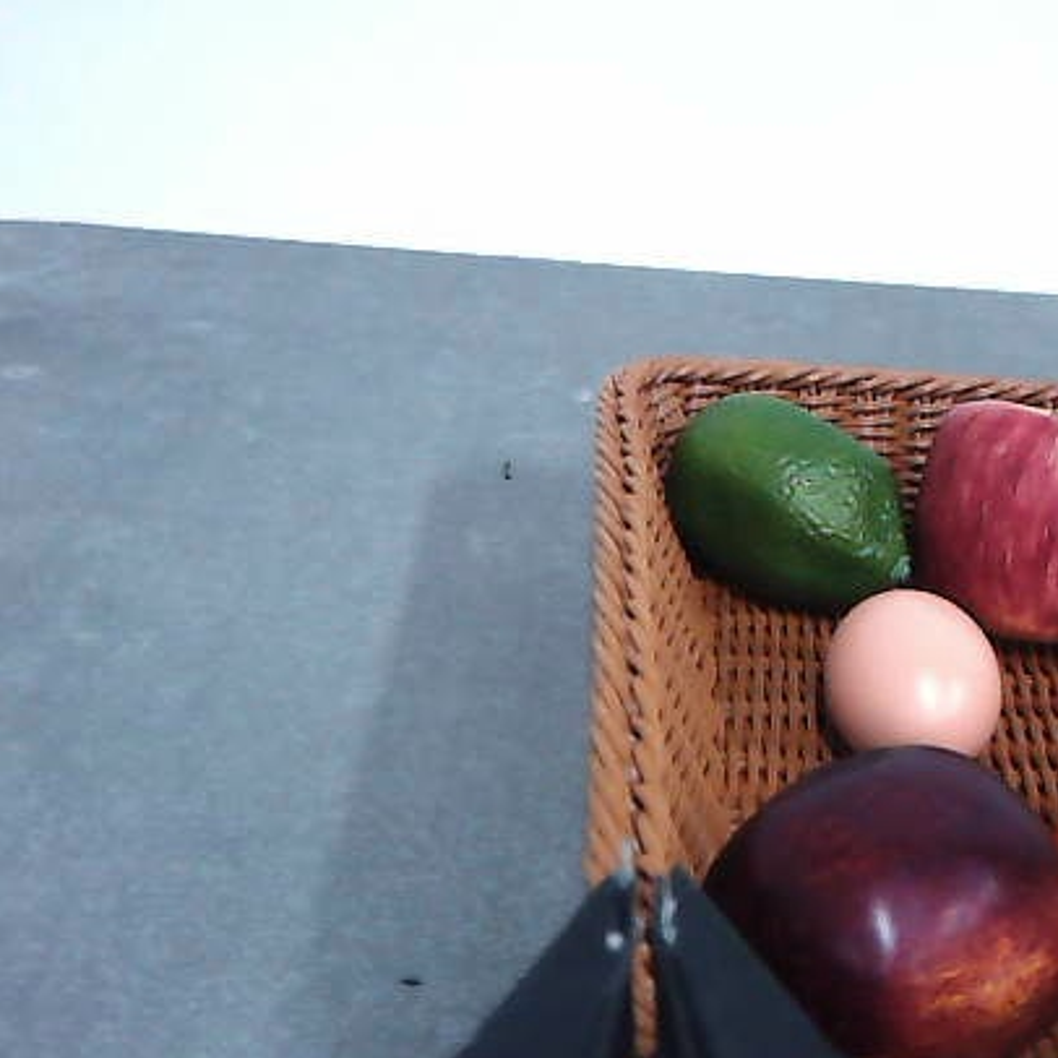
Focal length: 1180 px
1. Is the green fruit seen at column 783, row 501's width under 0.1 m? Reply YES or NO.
YES
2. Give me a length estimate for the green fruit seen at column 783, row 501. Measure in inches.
3.1 in
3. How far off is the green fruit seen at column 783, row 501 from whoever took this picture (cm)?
34.6 cm
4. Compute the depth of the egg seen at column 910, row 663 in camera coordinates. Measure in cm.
29.0 cm
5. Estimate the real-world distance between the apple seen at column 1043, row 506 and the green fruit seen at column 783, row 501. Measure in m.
0.072 m
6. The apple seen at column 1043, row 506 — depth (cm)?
32.8 cm
